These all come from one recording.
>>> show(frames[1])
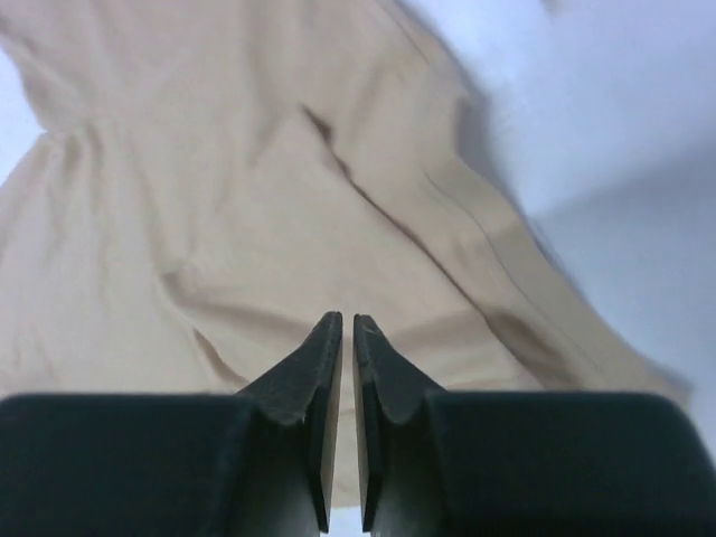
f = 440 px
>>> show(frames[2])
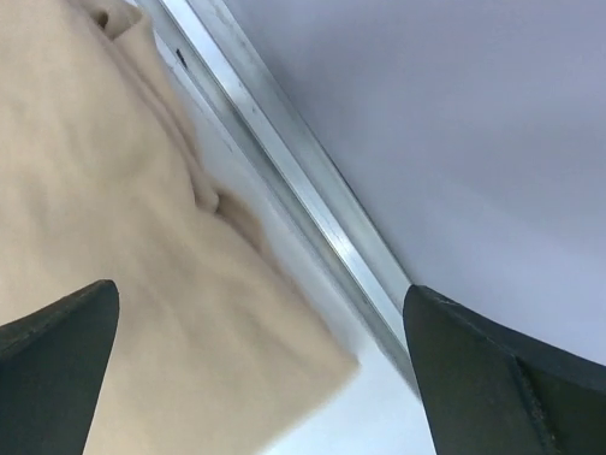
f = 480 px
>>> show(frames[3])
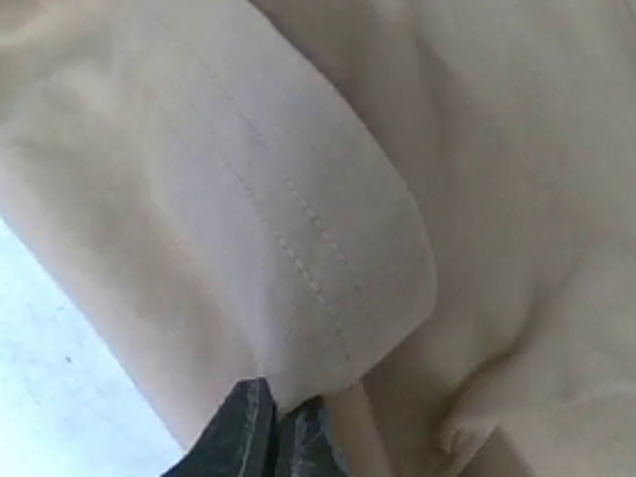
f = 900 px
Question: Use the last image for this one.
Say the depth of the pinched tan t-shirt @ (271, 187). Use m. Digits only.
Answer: 0.176

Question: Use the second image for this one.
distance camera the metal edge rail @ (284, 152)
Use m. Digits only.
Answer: 0.226

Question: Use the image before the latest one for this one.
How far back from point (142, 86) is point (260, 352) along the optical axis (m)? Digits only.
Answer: 0.031

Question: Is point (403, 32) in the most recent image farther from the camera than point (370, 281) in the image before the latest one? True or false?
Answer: false

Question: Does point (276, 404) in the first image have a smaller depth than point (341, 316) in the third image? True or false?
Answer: true

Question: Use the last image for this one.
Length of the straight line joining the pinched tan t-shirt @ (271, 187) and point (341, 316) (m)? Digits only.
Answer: 0.030

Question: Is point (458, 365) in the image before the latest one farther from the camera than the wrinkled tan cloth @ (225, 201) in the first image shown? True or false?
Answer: false

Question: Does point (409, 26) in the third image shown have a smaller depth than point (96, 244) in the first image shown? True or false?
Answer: true

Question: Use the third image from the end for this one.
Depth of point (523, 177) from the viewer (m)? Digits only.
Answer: 0.192

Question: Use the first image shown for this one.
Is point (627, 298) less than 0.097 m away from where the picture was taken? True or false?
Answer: false

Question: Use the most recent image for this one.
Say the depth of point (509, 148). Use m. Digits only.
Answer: 0.185

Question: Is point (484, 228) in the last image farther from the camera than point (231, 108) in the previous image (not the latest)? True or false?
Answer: false

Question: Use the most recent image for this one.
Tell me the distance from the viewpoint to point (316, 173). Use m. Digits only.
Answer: 0.176

